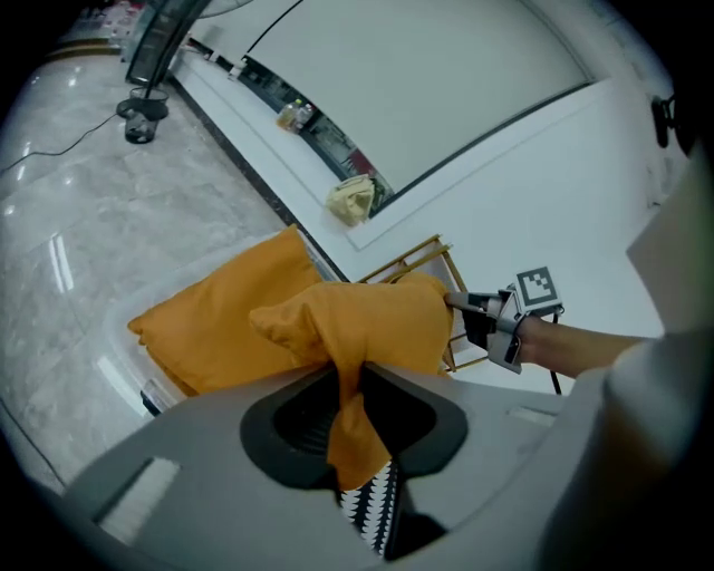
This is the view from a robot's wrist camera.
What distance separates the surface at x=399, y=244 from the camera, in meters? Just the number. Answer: 0.910
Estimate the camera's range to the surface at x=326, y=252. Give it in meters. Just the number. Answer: 1.050
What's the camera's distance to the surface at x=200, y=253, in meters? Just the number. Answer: 0.530
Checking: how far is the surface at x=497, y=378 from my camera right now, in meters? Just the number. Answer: 0.739
